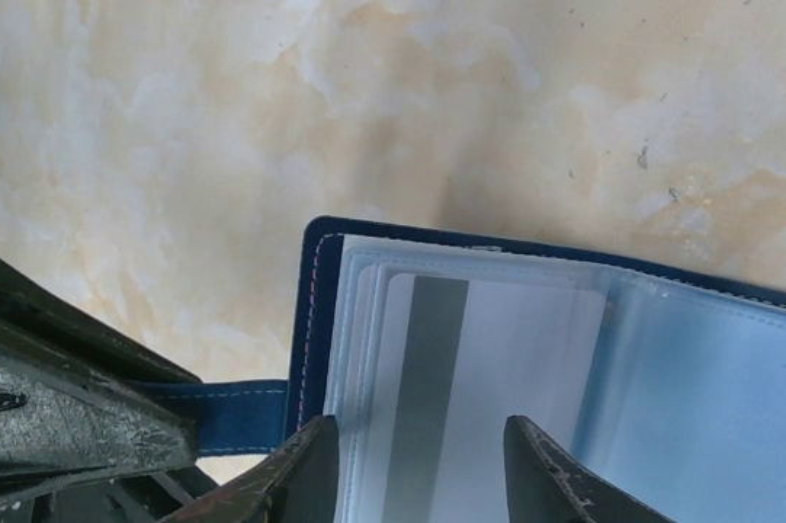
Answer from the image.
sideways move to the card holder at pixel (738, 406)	right 7.4 cm
